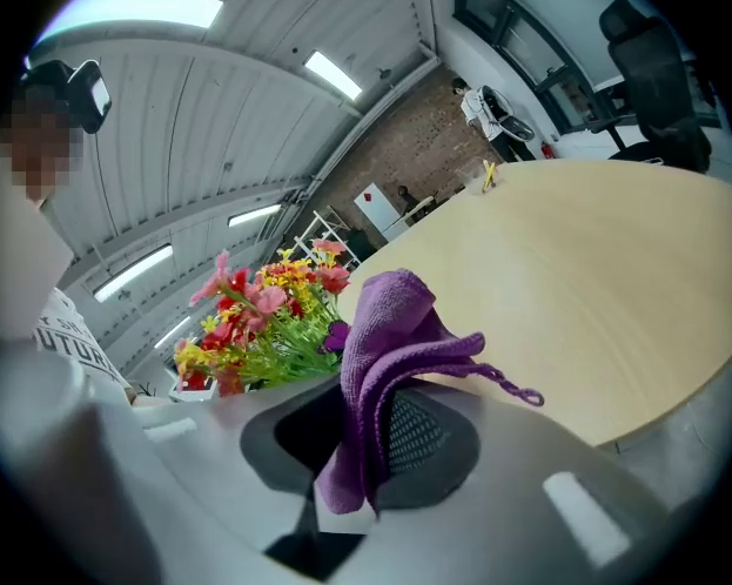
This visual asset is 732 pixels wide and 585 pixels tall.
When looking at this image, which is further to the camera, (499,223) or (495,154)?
(495,154)

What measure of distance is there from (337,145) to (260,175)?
6.242 feet

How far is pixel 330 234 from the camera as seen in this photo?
4.10 metres

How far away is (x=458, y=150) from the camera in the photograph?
2626 mm

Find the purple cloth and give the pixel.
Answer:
(385, 343)

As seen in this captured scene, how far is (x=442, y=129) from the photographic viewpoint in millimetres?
2502

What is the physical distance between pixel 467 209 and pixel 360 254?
11.554 ft

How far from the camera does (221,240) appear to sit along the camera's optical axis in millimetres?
3226

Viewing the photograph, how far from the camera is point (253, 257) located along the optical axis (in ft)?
16.74

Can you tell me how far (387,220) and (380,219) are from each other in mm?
148

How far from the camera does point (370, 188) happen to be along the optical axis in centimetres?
315.0

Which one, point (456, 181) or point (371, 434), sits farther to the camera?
point (456, 181)

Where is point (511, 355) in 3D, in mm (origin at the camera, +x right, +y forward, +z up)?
(129, 128, -57)

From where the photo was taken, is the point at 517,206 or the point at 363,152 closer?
the point at 517,206

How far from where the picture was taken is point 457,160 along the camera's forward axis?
8.977ft

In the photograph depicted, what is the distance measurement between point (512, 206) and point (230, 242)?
5.10 meters

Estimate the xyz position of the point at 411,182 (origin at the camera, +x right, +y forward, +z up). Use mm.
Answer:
(979, 3321, 2315)

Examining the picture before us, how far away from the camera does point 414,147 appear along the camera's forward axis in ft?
9.47
